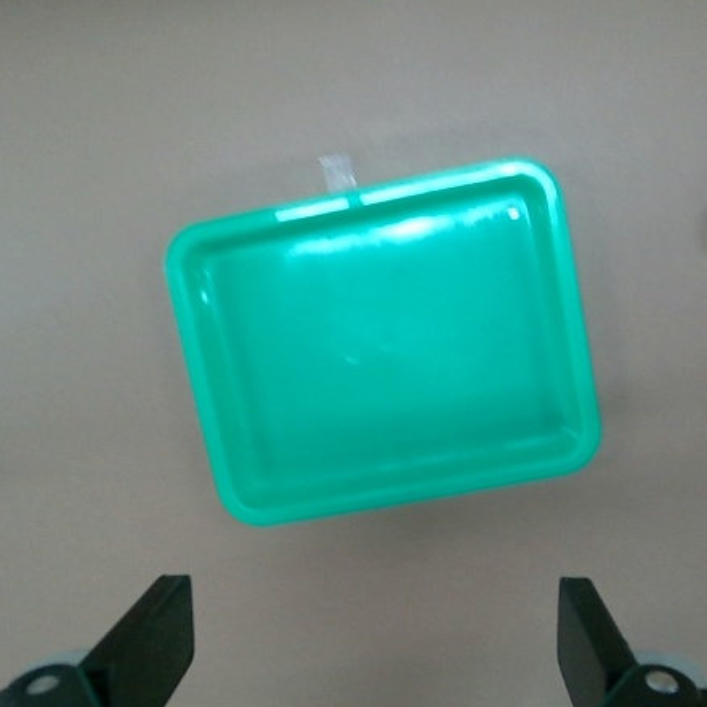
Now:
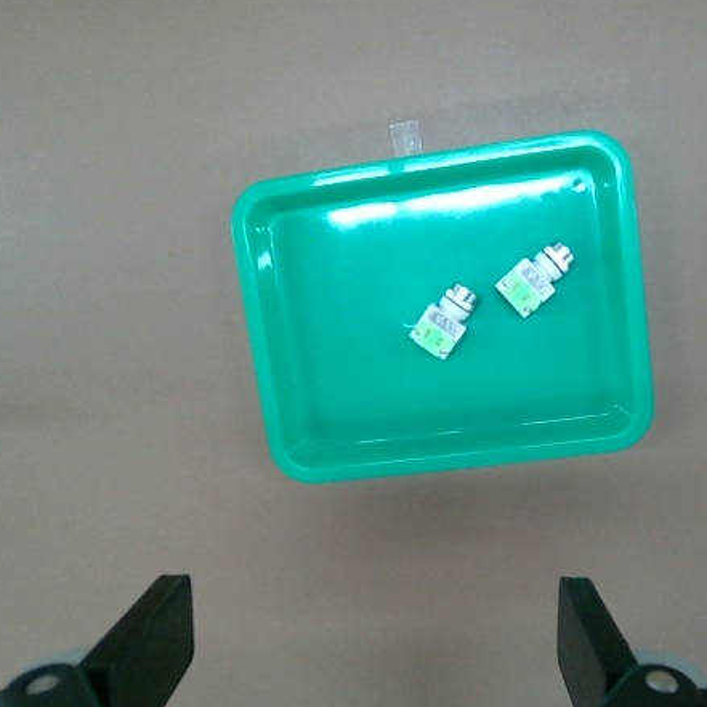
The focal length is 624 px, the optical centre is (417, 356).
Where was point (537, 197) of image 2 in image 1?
[472, 225]
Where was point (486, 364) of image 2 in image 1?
[433, 394]
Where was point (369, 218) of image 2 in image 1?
[305, 255]
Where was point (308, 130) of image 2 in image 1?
[239, 170]
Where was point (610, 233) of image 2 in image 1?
[546, 257]
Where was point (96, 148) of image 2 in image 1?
[23, 198]
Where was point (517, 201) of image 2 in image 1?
[452, 229]
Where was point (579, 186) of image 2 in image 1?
[513, 212]
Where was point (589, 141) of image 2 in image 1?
[519, 169]
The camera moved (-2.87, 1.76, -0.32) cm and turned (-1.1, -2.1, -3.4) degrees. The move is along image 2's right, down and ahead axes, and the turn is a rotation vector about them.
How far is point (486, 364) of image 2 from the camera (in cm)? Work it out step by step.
Same point in image 1: (433, 394)
Lens distortion: small
Without the rotation = (433, 394) rotated by (1.1, 2.1, 3.4) degrees = (454, 384)
Disparity in x = 454 - 486 = -32 px
Pixels from centre = 454 - 417 = 37 px
Depth = (focal length * move right - pixels from centre * move ahead) / disparity = (624 * (-2.87) - 37 * (-0.32)) / (-32) = (-1790.88 - (-11.84)) / (-32) = -1779.04 / (-32) = 55.6 cm
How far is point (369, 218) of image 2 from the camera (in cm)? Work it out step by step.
Same point in image 1: (305, 255)
Lens distortion: small
Without the rotation = (305, 255) rotated by (1.1, 2.1, 3.4) degrees = (335, 238)
Disparity in x = 335 - 369 = -34 px
Pixels from centre = 335 - 417 = -82 px
Depth = (focal length * move right - pixels from centre * move ahead) / disparity = (624 * (-2.87) - (-82) * (-0.32)) / (-34) = (-1790.88 - 26.24) / (-34) = -1817.12 / (-34) = 53.4 cm
